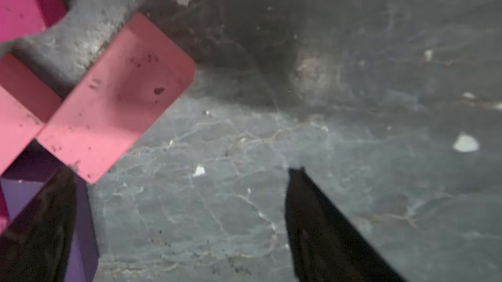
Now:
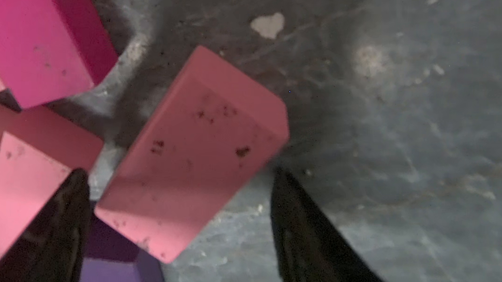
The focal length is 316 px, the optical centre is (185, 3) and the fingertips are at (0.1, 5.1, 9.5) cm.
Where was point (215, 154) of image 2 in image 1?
[139, 92]
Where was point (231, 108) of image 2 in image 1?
[153, 57]
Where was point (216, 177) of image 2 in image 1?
[137, 110]
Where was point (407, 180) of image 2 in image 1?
[274, 118]
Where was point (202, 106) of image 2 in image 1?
[132, 54]
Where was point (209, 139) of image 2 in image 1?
[135, 80]
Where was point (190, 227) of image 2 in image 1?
[113, 152]
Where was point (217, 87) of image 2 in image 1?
[145, 40]
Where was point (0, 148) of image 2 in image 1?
out of view
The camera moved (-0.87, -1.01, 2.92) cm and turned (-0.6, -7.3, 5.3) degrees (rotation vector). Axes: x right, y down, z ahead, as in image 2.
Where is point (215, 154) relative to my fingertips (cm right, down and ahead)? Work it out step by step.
In image 1: (139, 92)
Lens distortion: small
Corrected for the turn = (139, 92) rotated by (0.6, 7.3, -5.3) degrees = (188, 90)
Shift in y = 90 − 154 = -64 px
Pixels from centre = 90 − 3 = 87 px
Depth = (focal length × move down − pixels from centre × move ahead) ÷ shift = (316 × (-1.01) − 87 × 2.92) ÷ (-64) = (-319.16 − 254.04) ÷ (-64) = -573.2 ÷ (-64) = 9.0 cm
Right of the camera ≈ 0.9 cm
Down from the camera ≈ 4.0 cm
Offset = (right, down, depth) − fingertips = (0.9, 4.0, 9.0) − (0.1, 5.1, 9.5) = (0.8, -1.1, -0.5) cm
Between the fingers? maybe
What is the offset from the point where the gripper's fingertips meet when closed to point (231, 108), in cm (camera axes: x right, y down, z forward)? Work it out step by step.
In image 1: (153, 57)
Lens distortion: small
Corrected for the turn = (153, 57) rotated by (0.6, 7.3, -5.3) degrees = (198, 54)
Shift in y = 54 − 108 = -54 px
Pixels from centre = 54 − 3 = 51 px
Depth = (focal length × move down − pixels from centre × move ahead) ÷ shift = (316 × (-1.01) − 51 × 2.92) ÷ (-54) = (-319.16 − 148.92) ÷ (-54) = -468.08 ÷ (-54) = 8.7 cm
Right of the camera ≈ 1.3 cm
Down from the camera ≈ 2.7 cm
Offset = (right, down, depth) − fingertips = (1.3, 2.7, 8.7) − (0.1, 5.1, 9.5) = (1.2, -2.4, -0.8) cm
Between the fingers? no
